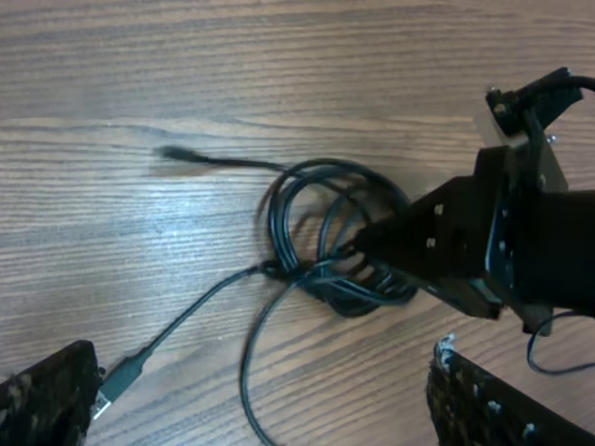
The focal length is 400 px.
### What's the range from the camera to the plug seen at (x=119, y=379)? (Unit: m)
0.249

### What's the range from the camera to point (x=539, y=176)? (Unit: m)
0.220

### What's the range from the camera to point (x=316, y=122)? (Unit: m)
0.339

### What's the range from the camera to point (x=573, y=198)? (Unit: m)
0.190

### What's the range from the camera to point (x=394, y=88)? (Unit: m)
0.379

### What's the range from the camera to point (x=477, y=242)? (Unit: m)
0.181

